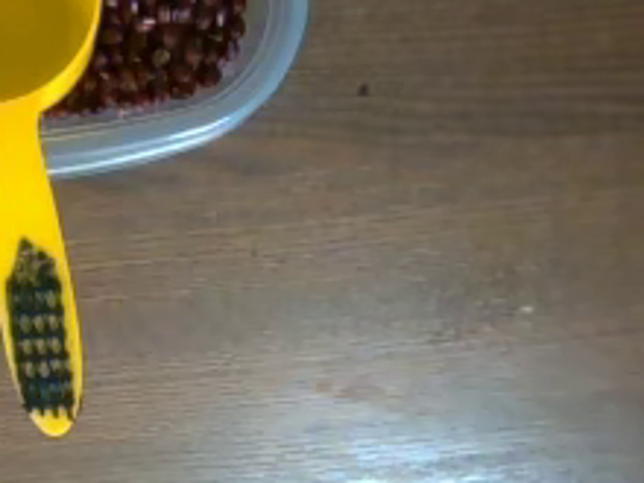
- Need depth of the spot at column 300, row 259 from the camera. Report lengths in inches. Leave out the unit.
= 14.4
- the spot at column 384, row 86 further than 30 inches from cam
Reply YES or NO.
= NO.
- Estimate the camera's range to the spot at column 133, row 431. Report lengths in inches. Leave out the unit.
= 14.1
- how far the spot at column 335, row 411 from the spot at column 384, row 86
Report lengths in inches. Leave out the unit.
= 4.8
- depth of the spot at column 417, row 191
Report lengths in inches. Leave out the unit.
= 14.7
